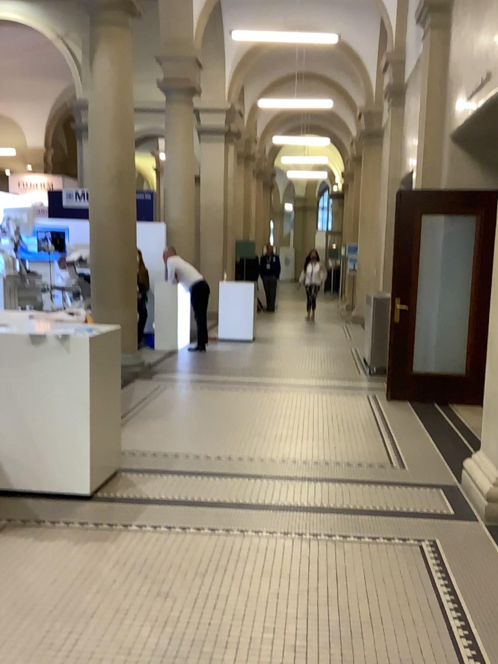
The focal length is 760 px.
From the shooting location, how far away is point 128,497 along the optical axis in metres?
4.41

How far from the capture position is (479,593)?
128 inches

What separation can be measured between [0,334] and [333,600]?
101 inches

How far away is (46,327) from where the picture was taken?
4.59 meters

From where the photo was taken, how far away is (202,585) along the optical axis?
3273 millimetres

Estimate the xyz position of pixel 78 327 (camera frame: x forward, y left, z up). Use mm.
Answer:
(4592, 1024, 25)

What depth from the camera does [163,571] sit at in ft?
11.2

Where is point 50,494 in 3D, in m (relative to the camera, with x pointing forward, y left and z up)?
(4.49, 1.18, -0.96)

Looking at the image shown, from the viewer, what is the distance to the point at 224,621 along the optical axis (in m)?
2.96

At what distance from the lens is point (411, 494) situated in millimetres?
4543

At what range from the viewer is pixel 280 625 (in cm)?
294

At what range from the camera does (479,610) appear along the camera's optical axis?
3090 millimetres

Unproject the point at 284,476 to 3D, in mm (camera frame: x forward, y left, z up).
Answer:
(4766, -224, -919)

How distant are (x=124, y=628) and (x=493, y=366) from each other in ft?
8.91
